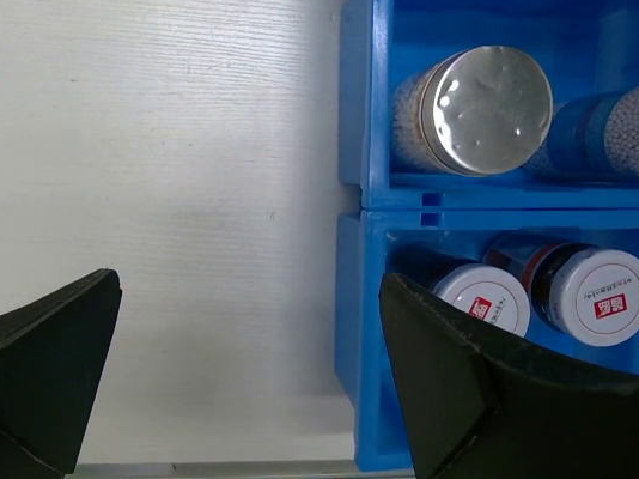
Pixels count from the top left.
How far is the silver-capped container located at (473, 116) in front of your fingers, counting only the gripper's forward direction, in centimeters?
roughly 8.8 cm
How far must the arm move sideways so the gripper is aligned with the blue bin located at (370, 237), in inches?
2.4 in to the right
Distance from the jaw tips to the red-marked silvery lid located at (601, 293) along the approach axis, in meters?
roughly 0.069 m
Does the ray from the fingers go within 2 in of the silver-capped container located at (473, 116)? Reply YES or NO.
NO
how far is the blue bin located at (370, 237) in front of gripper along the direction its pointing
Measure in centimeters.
roughly 7.5 cm
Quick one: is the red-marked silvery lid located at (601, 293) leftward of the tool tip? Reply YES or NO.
NO
